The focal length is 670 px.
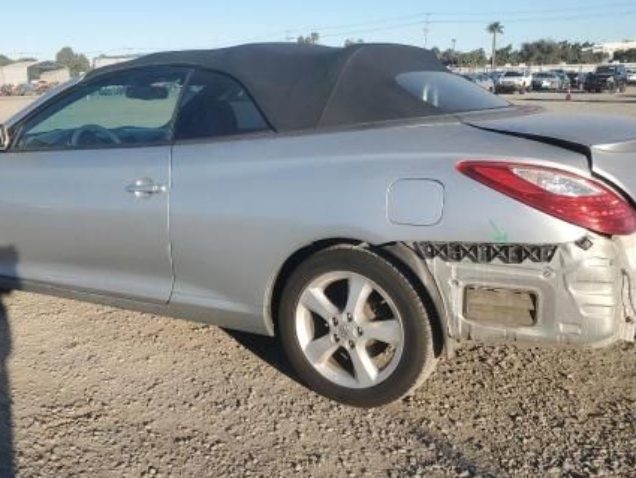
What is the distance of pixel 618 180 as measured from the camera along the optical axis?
278cm

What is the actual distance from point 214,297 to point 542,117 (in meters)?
1.85

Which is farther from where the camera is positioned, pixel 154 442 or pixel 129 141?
pixel 129 141

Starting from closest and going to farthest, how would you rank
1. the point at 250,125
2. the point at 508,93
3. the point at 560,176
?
the point at 560,176 → the point at 250,125 → the point at 508,93

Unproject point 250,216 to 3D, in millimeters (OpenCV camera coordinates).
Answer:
(-321, -106, 3193)

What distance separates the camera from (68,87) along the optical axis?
396cm

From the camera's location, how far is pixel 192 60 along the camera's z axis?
366 centimetres

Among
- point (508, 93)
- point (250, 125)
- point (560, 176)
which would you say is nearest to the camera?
point (560, 176)

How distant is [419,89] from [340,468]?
190cm

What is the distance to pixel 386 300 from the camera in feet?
9.89

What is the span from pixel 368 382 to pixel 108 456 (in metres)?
1.21

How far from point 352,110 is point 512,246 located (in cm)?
103

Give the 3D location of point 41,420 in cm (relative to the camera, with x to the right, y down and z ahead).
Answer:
(-130, 85, 305)

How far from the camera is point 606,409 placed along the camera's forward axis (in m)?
3.19

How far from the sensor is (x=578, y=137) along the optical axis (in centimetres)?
289

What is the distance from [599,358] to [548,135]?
147 centimetres

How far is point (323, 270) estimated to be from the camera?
3086mm

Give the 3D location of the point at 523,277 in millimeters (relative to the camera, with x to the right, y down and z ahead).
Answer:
(811, 157, 2740)

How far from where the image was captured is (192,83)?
3607 mm

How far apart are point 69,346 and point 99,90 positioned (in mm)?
1531

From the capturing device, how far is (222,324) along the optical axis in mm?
3464

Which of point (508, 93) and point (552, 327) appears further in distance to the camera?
point (508, 93)

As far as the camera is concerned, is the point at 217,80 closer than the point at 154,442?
No
